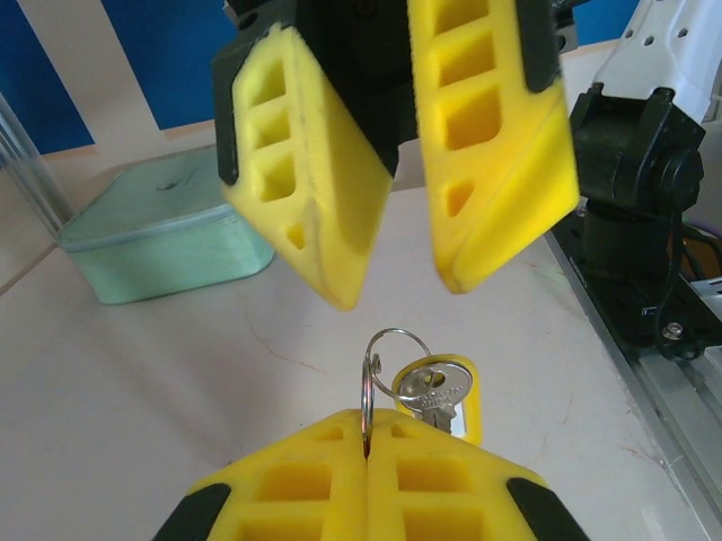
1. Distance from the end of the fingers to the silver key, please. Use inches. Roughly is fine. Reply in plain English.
Roughly 1 in.
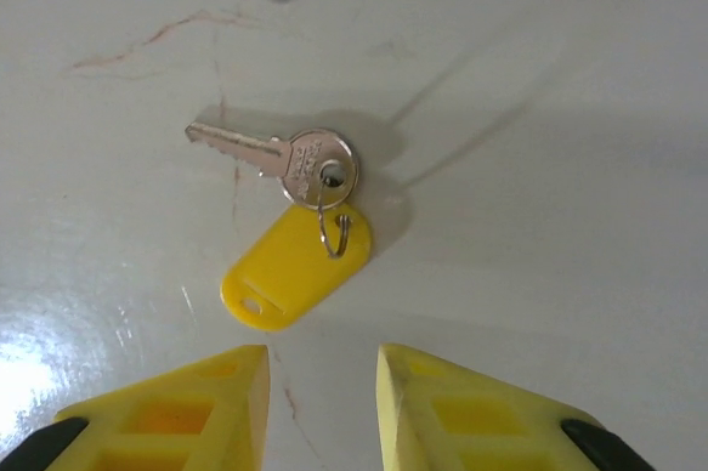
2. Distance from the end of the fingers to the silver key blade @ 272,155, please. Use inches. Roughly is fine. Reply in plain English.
Roughly 2 in.
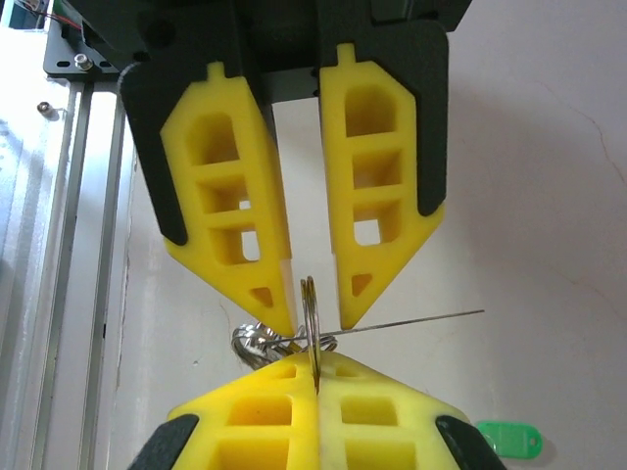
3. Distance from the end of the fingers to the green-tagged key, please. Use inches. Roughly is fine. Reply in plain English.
Roughly 10 in.
